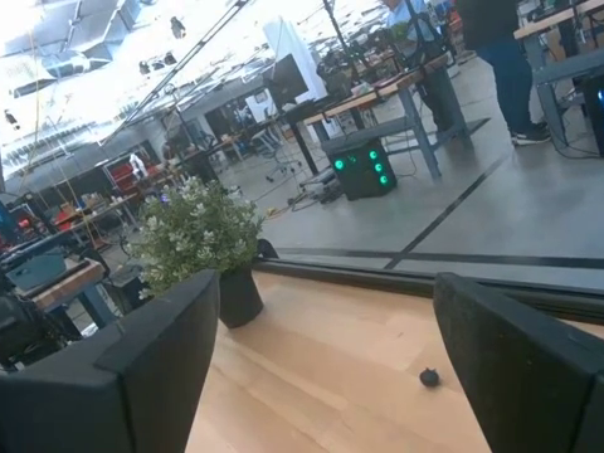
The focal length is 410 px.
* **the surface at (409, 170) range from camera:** 11.9 feet
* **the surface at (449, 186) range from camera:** 10.0 feet
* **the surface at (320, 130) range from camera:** 11.5 feet
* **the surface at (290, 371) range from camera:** 1.4 feet
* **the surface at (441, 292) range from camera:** 0.3 feet
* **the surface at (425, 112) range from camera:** 11.5 feet
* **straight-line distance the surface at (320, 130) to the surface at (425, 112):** 3.0 feet
